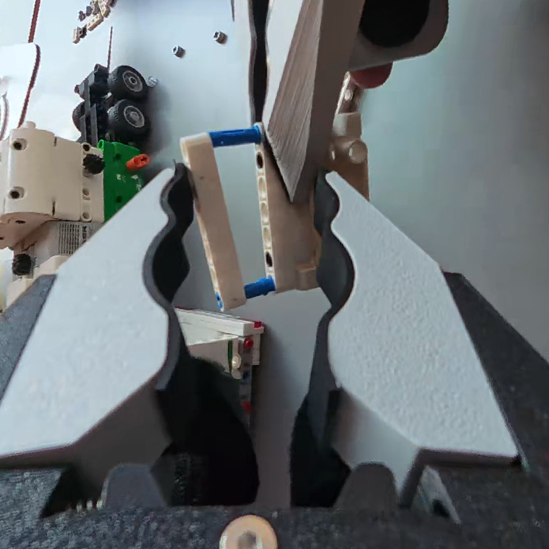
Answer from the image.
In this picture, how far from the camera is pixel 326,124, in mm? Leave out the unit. 127
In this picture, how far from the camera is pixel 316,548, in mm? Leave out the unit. 54
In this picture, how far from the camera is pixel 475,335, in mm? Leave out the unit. 84
